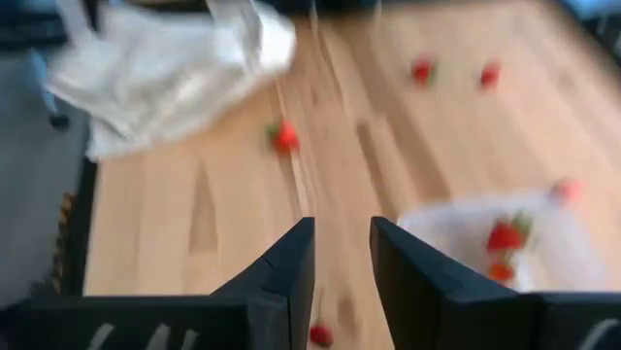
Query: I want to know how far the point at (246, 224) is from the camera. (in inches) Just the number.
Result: 13.3
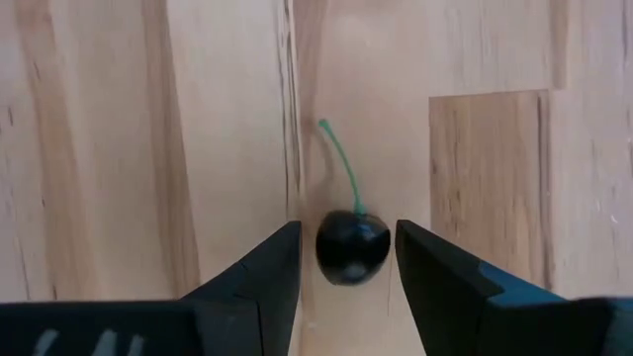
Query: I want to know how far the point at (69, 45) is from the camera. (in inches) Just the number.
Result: 4.4
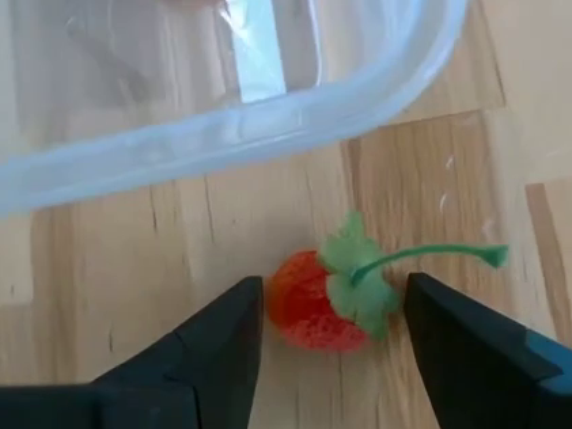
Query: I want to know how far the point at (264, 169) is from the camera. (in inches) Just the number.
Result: 4.3
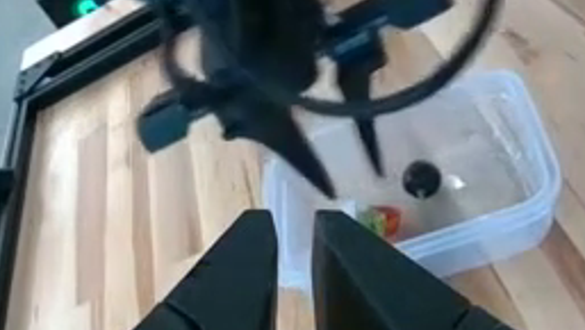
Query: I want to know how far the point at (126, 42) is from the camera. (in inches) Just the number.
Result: 32.2
